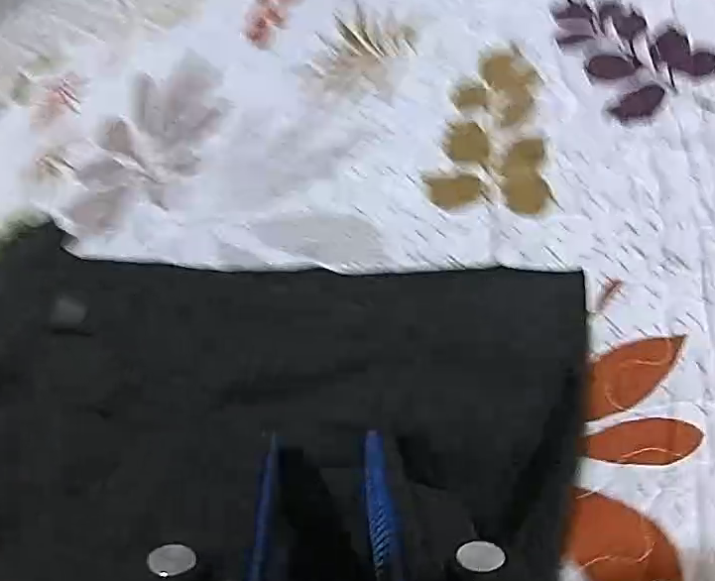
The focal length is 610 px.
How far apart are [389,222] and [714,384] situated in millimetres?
154

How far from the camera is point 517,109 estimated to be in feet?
0.861

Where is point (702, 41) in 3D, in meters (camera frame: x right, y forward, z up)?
(0.159, 0.228, 0.112)

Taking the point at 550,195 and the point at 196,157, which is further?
the point at 196,157

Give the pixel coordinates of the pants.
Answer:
(271,364)

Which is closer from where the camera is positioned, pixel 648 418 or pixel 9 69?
pixel 648 418

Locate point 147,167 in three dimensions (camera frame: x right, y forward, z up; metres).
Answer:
(-0.151, 0.414, 0.089)

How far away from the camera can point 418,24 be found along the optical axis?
0.329 metres

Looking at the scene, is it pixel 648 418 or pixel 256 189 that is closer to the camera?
pixel 648 418

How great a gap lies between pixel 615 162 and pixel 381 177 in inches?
4.35

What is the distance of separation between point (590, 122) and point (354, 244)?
0.118 meters

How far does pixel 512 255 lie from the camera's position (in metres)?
0.230

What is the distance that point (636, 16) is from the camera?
25.3 cm

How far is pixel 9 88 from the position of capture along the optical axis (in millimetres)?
631

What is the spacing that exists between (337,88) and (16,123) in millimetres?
435

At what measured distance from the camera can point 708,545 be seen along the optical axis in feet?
0.488

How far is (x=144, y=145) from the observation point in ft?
1.416

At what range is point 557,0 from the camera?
0.282 m
